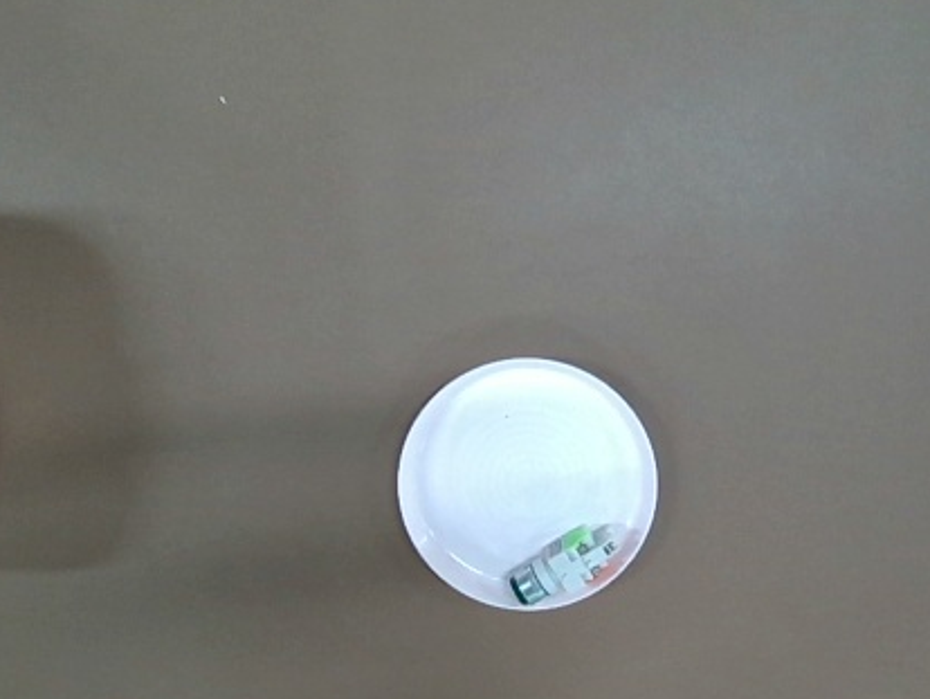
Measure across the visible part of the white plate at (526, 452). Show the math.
True size ≈ 18.5 cm
Edges: (398, 484), (657, 484)
Apparent size = 657 - 398 = 259 px
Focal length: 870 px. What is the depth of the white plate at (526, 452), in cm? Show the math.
Depth = focal length × true size / apparent size = 870 × 18.5 / 259 = 62.1 cm
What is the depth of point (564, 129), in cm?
58.8
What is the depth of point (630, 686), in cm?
66.7
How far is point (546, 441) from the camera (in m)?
0.627
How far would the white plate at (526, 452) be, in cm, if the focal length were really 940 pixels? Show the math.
Depth = focal length × true size / apparent size = 940 × 18.5 / 259 = 67.1 cm
